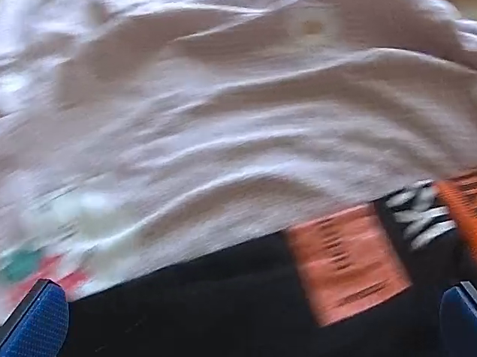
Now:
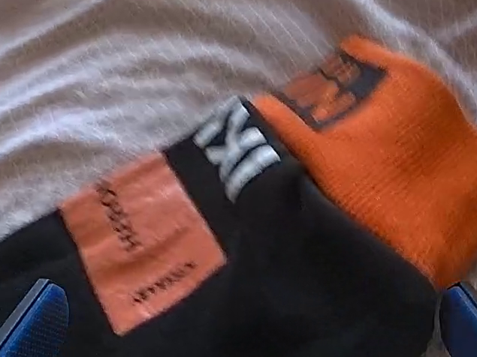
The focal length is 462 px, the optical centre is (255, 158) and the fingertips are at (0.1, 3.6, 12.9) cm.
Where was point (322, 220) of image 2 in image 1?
[473, 272]
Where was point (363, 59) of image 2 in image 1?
out of view
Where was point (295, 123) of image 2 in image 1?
[463, 207]
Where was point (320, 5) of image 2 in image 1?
out of view
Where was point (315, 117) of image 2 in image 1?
[476, 205]
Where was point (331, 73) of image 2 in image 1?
out of view
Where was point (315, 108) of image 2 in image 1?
out of view
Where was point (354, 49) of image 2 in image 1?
out of view
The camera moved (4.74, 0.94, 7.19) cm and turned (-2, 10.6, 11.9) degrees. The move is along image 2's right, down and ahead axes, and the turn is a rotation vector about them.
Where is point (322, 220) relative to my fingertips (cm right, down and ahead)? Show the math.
Same point in image 1: (473, 272)
Lens distortion: too large to triangulate
Depth by eye ~ 11.3 cm
Right of the camera = (x - centre x) * depth / focal length = (322 - 255) * 11.3 / 462 = 1.6 cm
Down from the camera = (y - centre y) * depth / focal length = (220 - 158) * 11.3 / 462 = 1.5 cm
From the fingertips = (right, down, depth) - fingertips = (1.6, 1.5, 11.3) - (0.1, 3.6, 12.9) = (1.5, -2.1, -1.6) cm
Between the fingers? no
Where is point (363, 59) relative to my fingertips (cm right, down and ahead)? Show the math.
Same point in image 1: out of view, so can't triangulate
Depth by eye ~ 14.2 cm
Right of the camera ~ 3.4 cm
Down from the camera ~ -3.2 cm
From the fingertips = (right, down, depth) - fingertips = (3.4, -3.2, 14.2) - (0.1, 3.6, 12.9) = (3.3, -6.8, 1.3) cm
Between the fingers? no
